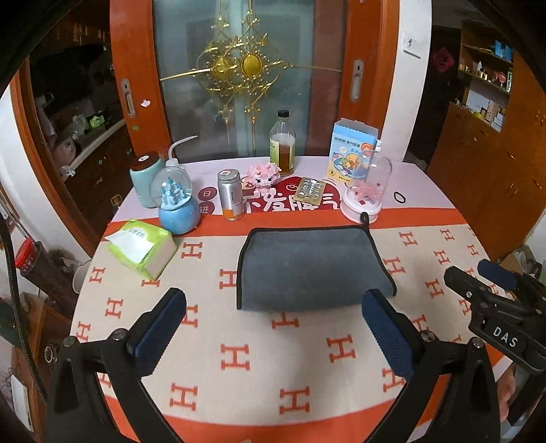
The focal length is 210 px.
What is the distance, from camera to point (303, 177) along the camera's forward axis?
0.629 m

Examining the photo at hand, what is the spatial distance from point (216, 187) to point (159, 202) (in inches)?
8.05

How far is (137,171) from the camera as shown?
0.443 meters

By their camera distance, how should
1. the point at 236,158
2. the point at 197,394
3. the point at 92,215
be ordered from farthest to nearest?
1. the point at 92,215
2. the point at 236,158
3. the point at 197,394

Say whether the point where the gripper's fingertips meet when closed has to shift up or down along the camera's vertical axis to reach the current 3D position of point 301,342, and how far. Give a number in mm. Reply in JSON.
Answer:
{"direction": "down", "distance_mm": 147}

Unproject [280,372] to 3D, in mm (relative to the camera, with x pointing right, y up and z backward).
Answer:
(13, -220, -272)

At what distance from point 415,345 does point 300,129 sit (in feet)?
2.552

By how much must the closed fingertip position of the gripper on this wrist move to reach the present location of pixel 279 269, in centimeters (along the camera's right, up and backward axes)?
(1.4, -3.6, -25.8)

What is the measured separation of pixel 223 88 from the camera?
1.821ft

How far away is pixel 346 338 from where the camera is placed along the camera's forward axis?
1.007ft

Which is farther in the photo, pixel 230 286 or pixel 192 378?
pixel 230 286

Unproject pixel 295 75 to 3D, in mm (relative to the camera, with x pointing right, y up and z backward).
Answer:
(75, 507, -545)

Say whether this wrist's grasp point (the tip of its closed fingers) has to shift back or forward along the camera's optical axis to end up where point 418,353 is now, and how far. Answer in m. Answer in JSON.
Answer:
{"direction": "back", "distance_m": 0.073}

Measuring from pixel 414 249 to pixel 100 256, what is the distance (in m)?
0.796

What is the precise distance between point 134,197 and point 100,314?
1.294ft

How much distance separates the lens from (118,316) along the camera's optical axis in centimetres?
31.2

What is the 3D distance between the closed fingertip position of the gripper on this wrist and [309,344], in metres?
0.238

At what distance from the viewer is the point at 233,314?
339mm

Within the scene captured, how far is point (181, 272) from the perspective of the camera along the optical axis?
39.3 cm

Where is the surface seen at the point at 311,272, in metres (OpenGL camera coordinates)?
(0.073, -0.078, -0.383)

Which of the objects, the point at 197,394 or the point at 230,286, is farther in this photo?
the point at 230,286

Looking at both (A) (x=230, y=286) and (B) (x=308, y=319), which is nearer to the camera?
(B) (x=308, y=319)

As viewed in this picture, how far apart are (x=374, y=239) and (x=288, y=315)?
272 mm

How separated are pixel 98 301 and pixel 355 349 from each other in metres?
0.523

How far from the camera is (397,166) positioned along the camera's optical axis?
0.715 m

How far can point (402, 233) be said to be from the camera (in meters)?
0.468

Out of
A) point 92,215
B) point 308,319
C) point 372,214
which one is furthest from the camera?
point 92,215
